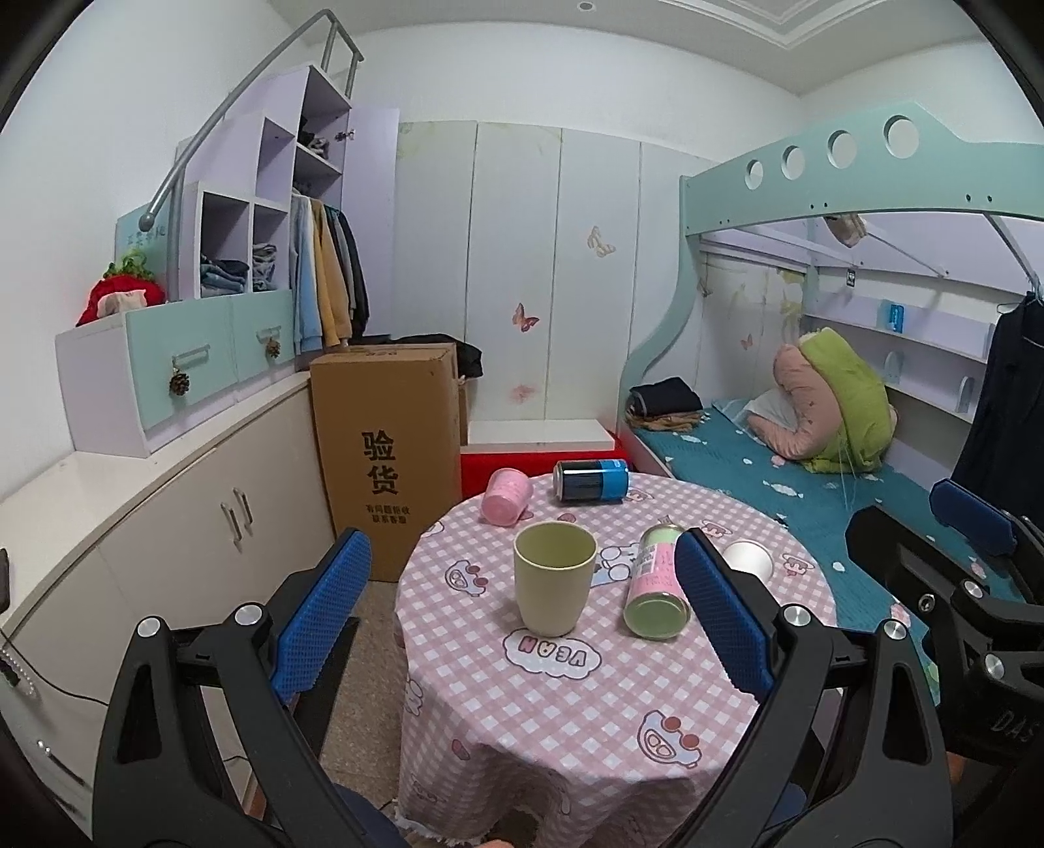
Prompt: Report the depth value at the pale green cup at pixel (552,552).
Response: 15 inches, roughly.

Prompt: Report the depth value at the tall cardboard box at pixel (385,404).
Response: 45 inches, roughly.

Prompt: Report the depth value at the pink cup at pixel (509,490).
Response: 22 inches, roughly.

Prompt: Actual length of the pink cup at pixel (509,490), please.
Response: Somewhere around 3 inches.

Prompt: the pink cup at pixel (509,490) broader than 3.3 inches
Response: No.

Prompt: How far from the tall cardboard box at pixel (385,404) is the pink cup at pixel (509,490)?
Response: It's about 28 inches.

